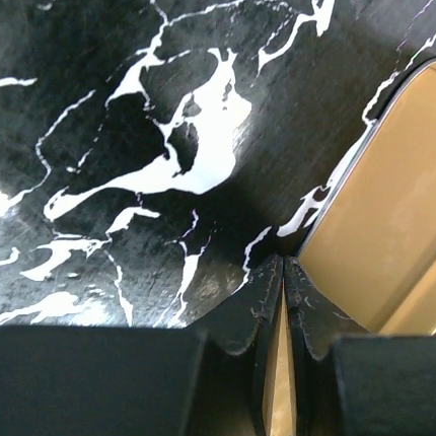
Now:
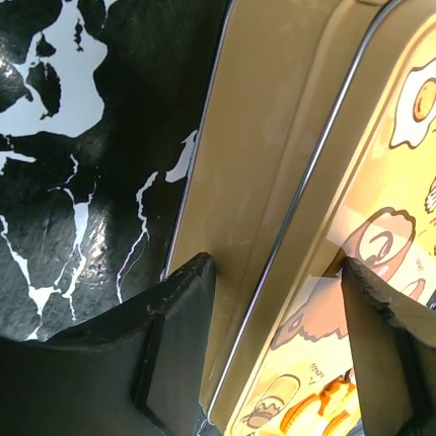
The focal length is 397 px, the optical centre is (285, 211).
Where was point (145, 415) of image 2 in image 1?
on the gripper
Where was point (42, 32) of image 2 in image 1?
[192, 93]
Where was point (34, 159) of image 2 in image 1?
[159, 215]
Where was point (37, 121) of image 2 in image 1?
[168, 178]
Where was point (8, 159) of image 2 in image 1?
[135, 215]
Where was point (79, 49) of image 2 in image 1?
[224, 108]
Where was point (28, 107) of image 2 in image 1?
[164, 166]
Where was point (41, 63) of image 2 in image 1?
[184, 123]
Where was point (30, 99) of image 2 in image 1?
[167, 158]
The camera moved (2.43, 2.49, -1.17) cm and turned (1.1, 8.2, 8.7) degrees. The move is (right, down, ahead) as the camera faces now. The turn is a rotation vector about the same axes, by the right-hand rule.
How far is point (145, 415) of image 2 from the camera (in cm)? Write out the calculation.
Match in image 1: it moves with the camera, so can't triangulate
Estimated depth ≈ 6.9 cm
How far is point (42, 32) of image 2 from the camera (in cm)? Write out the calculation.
Match in image 1: (192, 93)
Lens distortion: small
Without the rotation = (192, 93) rotated by (-1.1, -8.2, -8.7) degrees = (113, 116)
Disparity in y = 116 - 32 = 84 px
Pixels from centre = 116 - 211 = -95 px
Depth = (focal length × move down - pixels from centre × move ahead) / disparity = (397 × 2.49 - (-95) × (-1.17)) / 84 = (988.53 - 111.15) / 84 = 877.38 / 84 = 10.4 cm
